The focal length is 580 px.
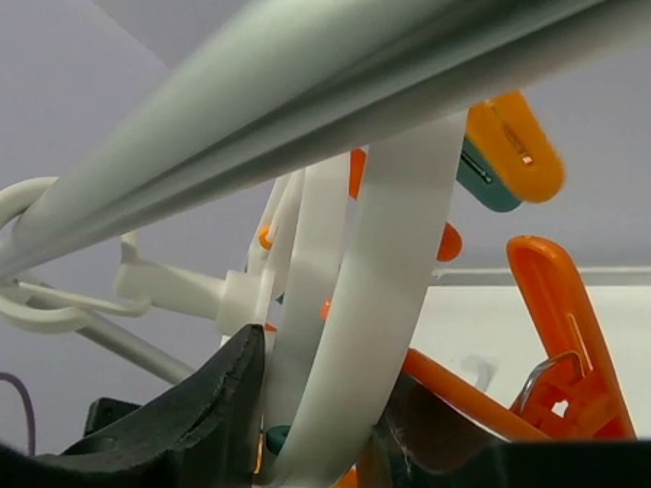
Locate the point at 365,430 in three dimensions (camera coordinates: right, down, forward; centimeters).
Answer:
(0.6, 3.0, 9.0)

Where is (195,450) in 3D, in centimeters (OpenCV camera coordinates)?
(-1.6, 2.6, 7.1)

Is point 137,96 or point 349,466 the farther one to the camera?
point 137,96

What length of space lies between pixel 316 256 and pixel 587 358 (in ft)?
0.244

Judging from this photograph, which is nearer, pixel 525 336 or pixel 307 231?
pixel 307 231

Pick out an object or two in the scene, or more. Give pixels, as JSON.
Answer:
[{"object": "white band", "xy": [369, 288]}]

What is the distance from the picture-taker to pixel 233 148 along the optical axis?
2.88 inches

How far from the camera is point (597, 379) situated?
0.469 feet

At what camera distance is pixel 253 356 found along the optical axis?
0.120m

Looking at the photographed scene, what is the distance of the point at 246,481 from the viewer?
0.107m

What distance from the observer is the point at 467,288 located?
0.801 meters

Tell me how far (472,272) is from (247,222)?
1.068 feet

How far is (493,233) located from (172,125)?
0.701 metres

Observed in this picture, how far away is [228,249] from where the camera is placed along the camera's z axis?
0.781 m

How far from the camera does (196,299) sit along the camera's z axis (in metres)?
0.195

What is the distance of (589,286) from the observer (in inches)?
25.92

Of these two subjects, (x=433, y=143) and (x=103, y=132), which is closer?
(x=433, y=143)

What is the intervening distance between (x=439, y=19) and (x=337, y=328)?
0.054m
